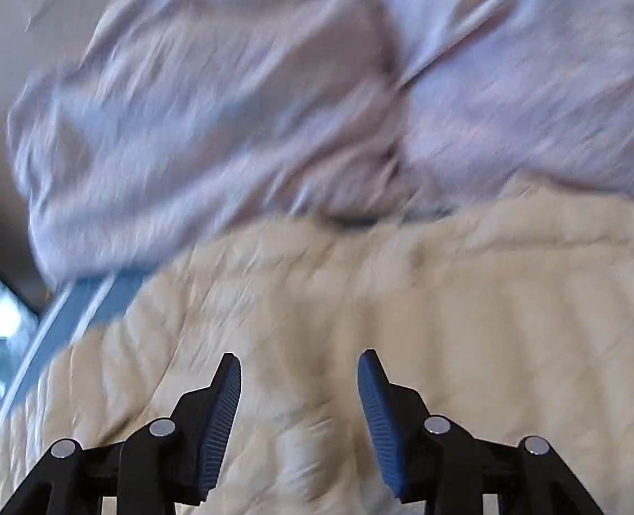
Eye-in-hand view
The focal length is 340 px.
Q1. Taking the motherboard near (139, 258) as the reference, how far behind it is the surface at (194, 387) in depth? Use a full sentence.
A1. This photo doesn't show any motherboard.

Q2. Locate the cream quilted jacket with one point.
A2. (467, 357)

